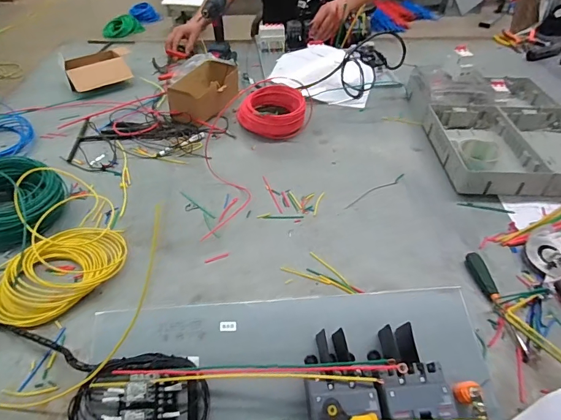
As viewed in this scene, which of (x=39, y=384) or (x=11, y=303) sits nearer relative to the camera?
(x=39, y=384)

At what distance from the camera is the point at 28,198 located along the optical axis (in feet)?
2.431

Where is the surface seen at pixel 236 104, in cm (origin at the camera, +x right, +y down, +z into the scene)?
(-13.2, -31.0, 113.2)

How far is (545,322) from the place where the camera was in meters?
0.637

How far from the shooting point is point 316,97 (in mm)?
1160

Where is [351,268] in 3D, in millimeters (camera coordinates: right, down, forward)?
(125, 105, 710)

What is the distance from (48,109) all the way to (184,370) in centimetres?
96.9

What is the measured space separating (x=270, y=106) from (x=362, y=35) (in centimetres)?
55.4

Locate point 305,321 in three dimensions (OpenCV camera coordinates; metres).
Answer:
(0.032, 0.154, 0.544)

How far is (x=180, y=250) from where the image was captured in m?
0.717

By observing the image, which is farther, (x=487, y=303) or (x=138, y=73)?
(x=138, y=73)

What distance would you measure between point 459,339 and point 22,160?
859mm

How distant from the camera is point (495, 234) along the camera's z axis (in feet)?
2.571

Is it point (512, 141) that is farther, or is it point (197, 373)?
point (512, 141)

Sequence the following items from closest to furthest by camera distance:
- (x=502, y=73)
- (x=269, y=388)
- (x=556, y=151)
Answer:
(x=269, y=388) < (x=556, y=151) < (x=502, y=73)

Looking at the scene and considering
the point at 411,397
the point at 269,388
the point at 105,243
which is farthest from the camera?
the point at 105,243

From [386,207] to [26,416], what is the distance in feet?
2.294

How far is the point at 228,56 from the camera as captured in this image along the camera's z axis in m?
1.344

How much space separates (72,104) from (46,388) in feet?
2.872

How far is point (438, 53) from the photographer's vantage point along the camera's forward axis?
1.325 metres

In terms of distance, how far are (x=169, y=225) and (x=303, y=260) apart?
0.271 m

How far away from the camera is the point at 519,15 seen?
6.398ft

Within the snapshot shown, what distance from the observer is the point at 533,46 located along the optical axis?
146.8 cm
